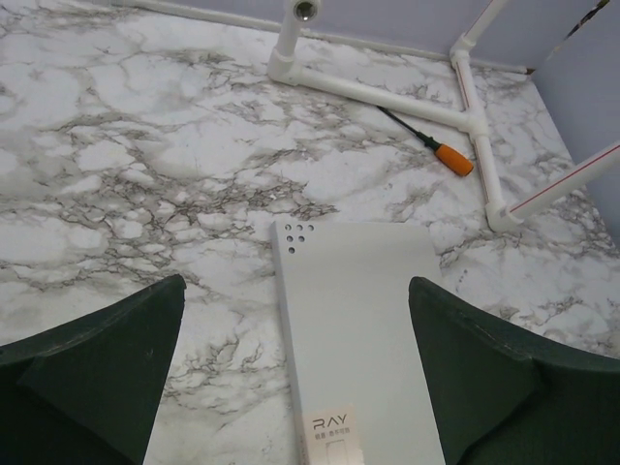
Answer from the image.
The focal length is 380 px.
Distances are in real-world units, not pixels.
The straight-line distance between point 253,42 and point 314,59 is ten centimetres.
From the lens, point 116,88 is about forty-eight centimetres away.
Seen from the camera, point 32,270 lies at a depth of thirty-seven centimetres.
